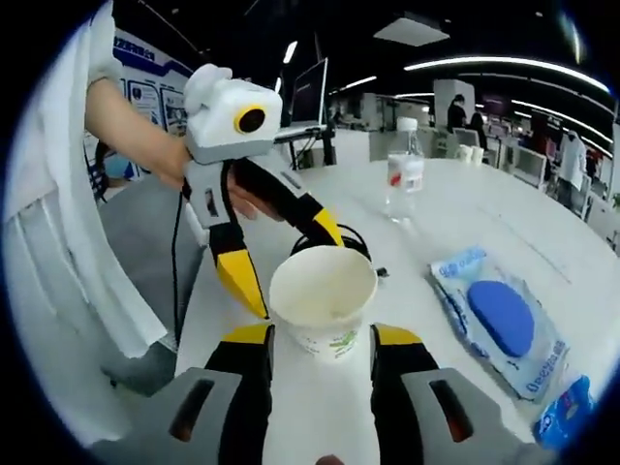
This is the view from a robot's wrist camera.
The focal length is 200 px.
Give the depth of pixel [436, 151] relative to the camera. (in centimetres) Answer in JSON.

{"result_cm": 341.8}

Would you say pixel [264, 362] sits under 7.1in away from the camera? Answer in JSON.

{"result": true}

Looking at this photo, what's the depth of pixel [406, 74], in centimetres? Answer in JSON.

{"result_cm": 373.3}

